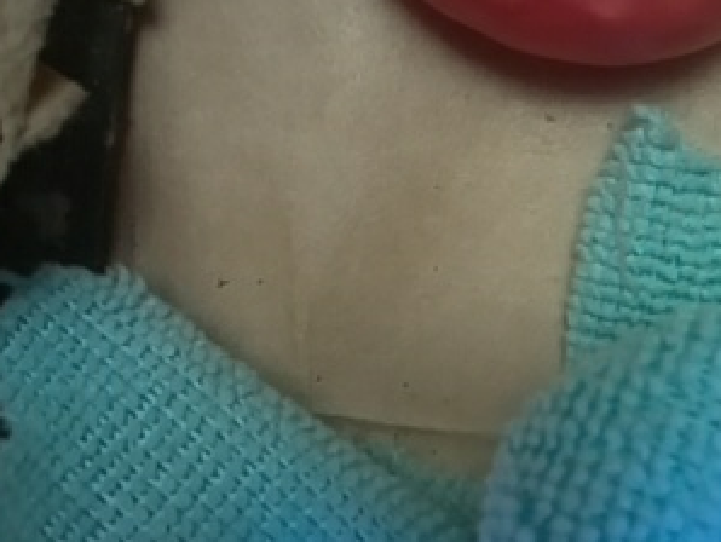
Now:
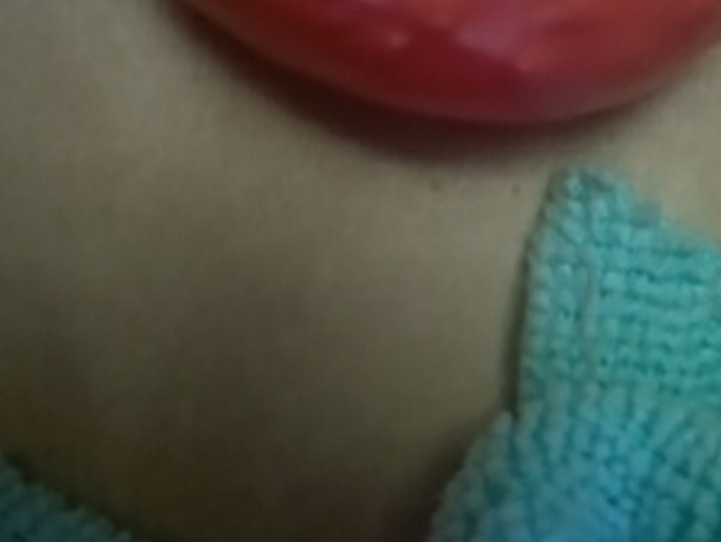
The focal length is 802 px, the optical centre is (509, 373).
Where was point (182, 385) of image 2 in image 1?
[355, 242]
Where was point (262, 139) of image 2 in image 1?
[429, 73]
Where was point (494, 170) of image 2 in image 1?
[594, 107]
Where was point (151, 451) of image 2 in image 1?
[328, 286]
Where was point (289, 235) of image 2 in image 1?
[440, 143]
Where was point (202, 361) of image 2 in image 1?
[370, 226]
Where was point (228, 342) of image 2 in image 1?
[390, 214]
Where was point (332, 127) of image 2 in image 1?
[479, 68]
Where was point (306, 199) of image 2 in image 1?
[455, 118]
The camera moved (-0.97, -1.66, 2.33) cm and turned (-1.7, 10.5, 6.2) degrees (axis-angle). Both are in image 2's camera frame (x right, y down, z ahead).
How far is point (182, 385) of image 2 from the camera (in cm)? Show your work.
Same point in image 1: (355, 242)
Lens distortion: small
Corrected for the turn = (355, 242) rotated by (1.7, -10.5, -6.2) degrees = (178, 236)
Shift in y = 236 - 385 = -149 px
Pixels from centre = 236 - 373 = -137 px
Depth = (focal length * move down - pixels from centre * move ahead) / shift = (802 * (-1.66) - (-137) * 2.33) / (-149) = (-1331.32 - (-319.21)) / (-149) = -1012.11 / (-149) = 6.8 cm
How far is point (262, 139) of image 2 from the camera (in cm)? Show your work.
Same point in image 1: (429, 73)
Lens distortion: small
Corrected for the turn = (429, 73) rotated by (1.7, -10.5, -6.2) degrees = (239, 52)
Shift in y = 52 - 139 = -87 px
Pixels from centre = 52 - 373 = -321 px
Depth = (focal length * move down - pixels from centre * move ahead) / shift = (802 * (-1.66) - (-321) * 2.33) / (-87) = (-1331.32 - (-747.93)) / (-87) = -583.39 / (-87) = 6.7 cm
